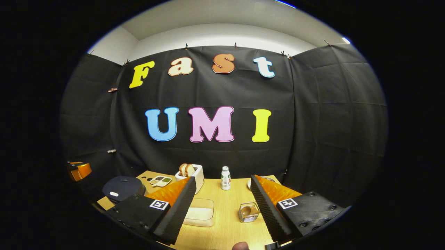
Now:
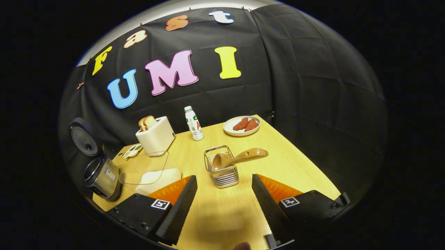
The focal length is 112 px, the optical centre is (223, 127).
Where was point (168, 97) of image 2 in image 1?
[204, 146]
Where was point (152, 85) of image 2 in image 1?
[192, 131]
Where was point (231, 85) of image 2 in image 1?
[258, 148]
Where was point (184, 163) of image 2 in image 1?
[215, 205]
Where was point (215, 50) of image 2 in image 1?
[254, 112]
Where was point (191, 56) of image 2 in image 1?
[232, 114]
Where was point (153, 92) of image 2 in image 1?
[192, 139]
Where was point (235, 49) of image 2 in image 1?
[270, 113]
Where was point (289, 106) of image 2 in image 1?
[301, 167]
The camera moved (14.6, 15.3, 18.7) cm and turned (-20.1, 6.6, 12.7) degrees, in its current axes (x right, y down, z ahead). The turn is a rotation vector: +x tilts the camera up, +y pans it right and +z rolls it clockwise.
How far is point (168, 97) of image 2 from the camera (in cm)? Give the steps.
Same point in image 1: (204, 146)
Lens distortion: too large to triangulate
Depth by eye ≈ 71.3 cm
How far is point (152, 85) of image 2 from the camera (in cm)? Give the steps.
Same point in image 1: (192, 131)
Lens distortion: too large to triangulate
Depth by eye ≈ 64.5 cm
